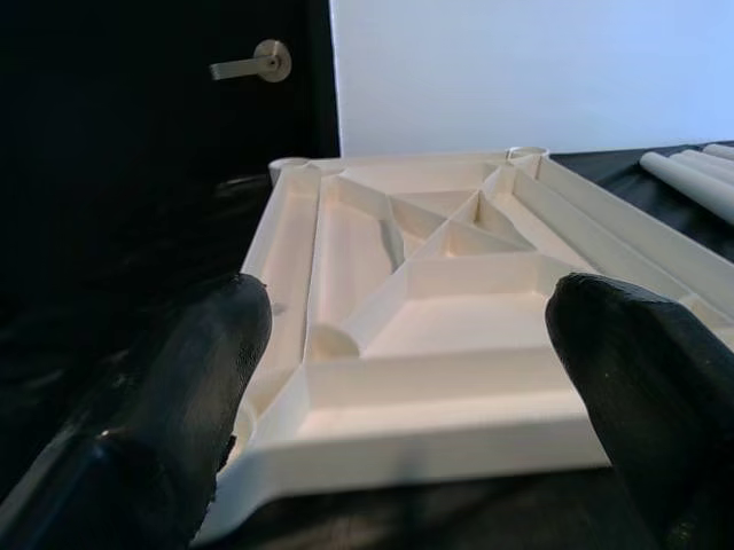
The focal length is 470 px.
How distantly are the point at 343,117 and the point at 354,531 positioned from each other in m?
0.641

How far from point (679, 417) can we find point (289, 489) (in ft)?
0.559

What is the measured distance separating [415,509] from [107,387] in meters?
0.164

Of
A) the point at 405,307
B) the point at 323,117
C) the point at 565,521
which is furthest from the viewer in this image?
the point at 323,117

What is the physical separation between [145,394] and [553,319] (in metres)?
0.081

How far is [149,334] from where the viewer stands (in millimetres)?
71

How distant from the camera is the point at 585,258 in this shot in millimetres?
327

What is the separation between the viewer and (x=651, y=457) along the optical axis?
0.232 feet

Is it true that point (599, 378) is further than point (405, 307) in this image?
No

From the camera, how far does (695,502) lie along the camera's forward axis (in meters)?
0.063

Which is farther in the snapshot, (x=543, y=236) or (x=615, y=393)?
(x=543, y=236)

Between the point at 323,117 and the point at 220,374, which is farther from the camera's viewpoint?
the point at 323,117

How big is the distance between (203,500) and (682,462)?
0.231ft

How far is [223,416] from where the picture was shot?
76 millimetres

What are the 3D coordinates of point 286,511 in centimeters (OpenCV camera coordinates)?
(-3.5, 9.9, 19.2)

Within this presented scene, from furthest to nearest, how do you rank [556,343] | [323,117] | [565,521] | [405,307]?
[323,117] → [405,307] → [565,521] → [556,343]

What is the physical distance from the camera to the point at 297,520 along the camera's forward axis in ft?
0.619

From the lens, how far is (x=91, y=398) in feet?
0.199

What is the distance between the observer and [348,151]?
74.2 cm

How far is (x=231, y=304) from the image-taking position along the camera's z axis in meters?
0.084

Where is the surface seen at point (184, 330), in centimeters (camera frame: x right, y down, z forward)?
(-2.9, 0.9, 7.2)

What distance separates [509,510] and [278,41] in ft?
2.367

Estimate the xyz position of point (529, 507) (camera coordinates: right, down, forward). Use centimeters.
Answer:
(6.5, 9.5, 18.8)
